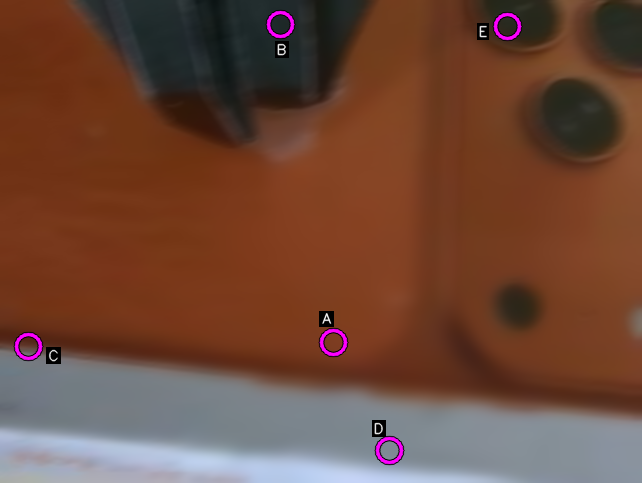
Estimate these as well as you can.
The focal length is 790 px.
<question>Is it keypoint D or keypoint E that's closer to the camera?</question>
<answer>keypoint D</answer>
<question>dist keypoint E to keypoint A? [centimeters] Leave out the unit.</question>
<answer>5.5</answer>
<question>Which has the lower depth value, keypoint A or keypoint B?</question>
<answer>keypoint B</answer>
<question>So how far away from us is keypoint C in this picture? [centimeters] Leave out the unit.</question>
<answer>9.1</answer>
